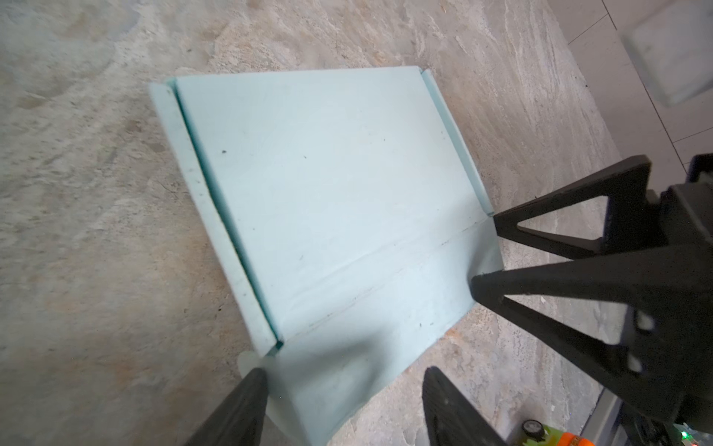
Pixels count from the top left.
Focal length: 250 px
Query: Find the gripper displacement, left-right and up-down in the camera view, that aligns it with the paper box near (328, 185). A rough figure will do.
Result: Correction is 1cm to the left and 6cm up.
Query: I'd like the distance from the camera to the paper box near (328, 185). A rough figure will do.
Result: Somewhere near 11cm.
